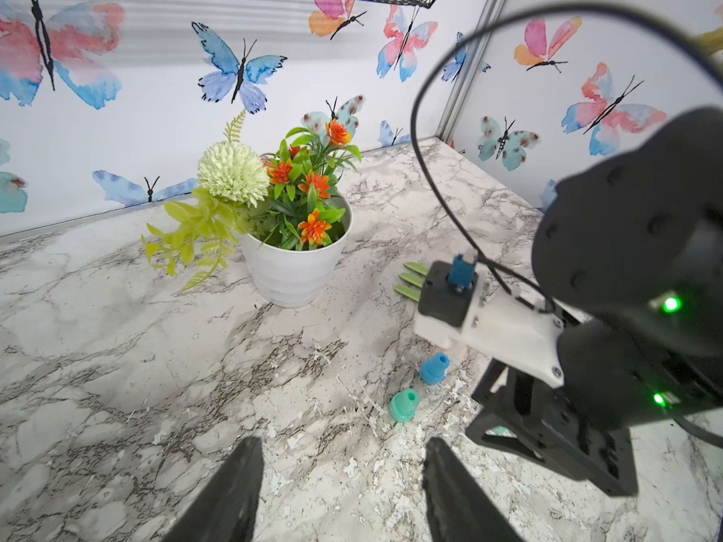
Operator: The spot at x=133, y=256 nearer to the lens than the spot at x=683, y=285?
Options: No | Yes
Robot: No
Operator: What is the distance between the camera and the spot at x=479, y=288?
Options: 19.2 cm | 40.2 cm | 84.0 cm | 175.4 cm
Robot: 19.2 cm
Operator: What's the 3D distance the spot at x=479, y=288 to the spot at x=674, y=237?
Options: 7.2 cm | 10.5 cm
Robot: 10.5 cm
